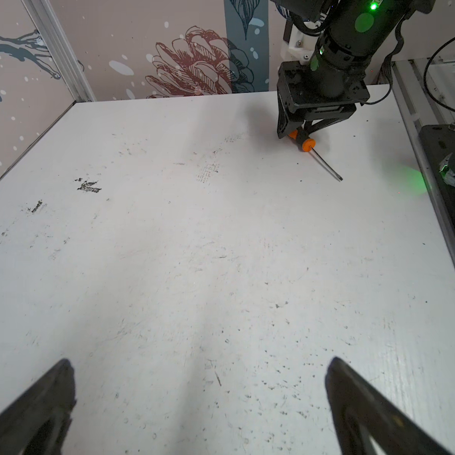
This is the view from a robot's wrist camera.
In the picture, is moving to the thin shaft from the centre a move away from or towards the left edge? away from
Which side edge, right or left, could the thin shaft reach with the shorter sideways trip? right
